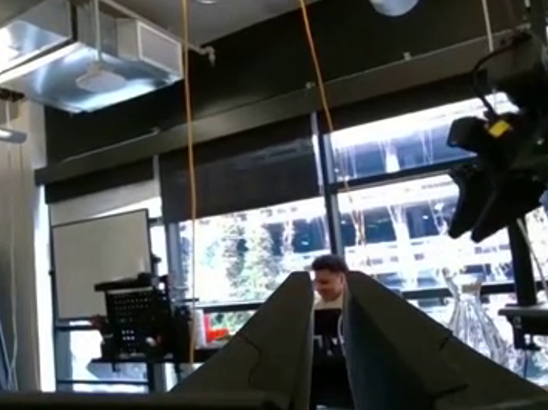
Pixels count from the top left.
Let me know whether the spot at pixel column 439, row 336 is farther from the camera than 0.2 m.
No.
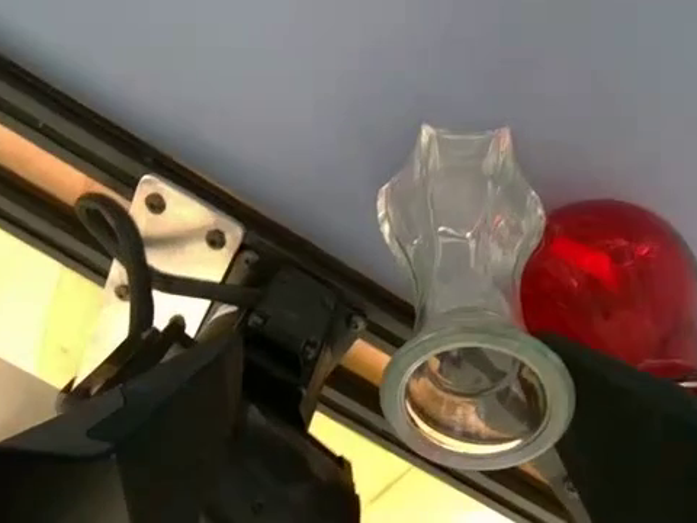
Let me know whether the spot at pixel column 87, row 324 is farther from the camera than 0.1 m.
Yes.
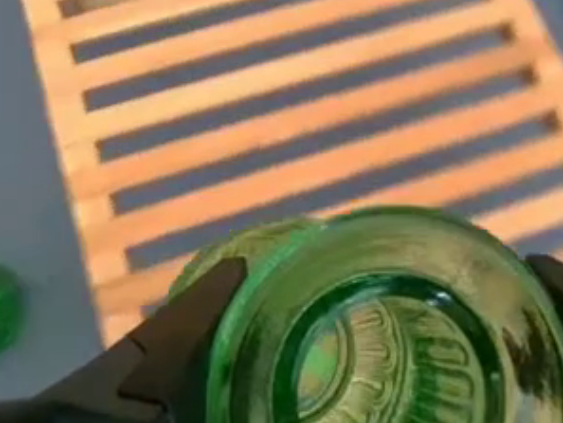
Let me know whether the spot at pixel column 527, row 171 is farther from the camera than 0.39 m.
No.
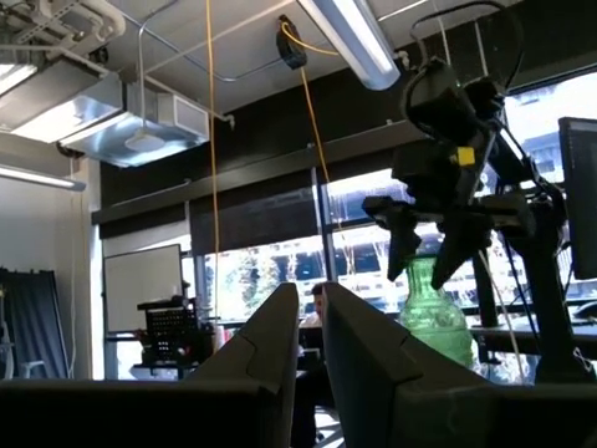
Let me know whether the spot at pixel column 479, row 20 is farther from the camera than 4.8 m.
No.
